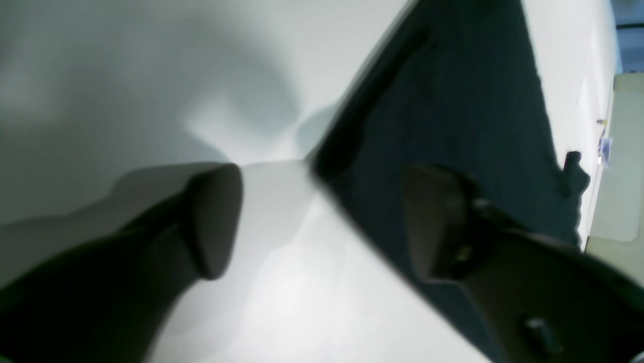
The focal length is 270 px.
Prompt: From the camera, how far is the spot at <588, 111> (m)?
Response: Approximately 0.577 meters.

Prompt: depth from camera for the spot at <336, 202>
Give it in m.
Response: I'd estimate 0.153 meters.

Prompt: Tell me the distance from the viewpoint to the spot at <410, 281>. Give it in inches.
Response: Its depth is about 7.8 inches.

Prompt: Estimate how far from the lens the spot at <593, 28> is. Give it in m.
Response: Roughly 0.577 meters.

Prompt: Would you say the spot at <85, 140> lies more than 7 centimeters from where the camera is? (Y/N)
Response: Y

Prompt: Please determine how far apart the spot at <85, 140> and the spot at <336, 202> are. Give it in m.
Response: 0.109 meters or so.

